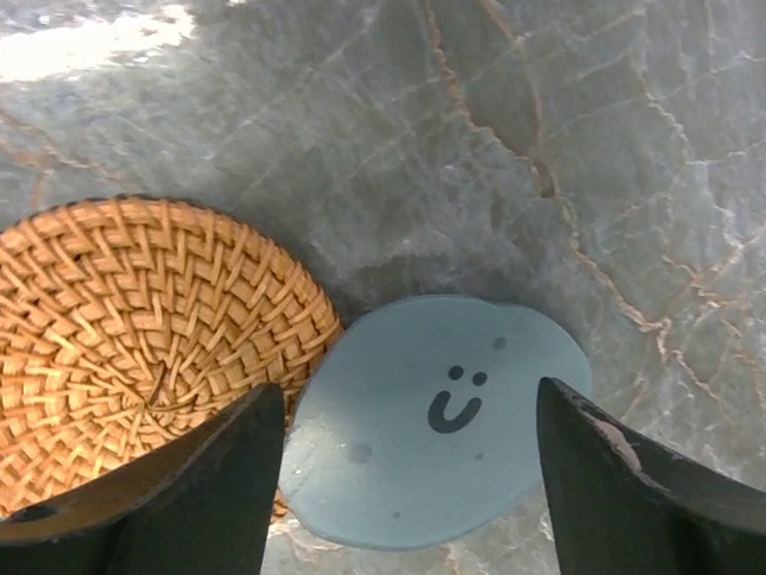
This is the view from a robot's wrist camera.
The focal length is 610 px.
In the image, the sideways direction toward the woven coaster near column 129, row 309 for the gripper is left.
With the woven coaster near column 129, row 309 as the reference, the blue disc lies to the right in the picture.
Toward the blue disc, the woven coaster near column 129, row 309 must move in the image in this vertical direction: down.
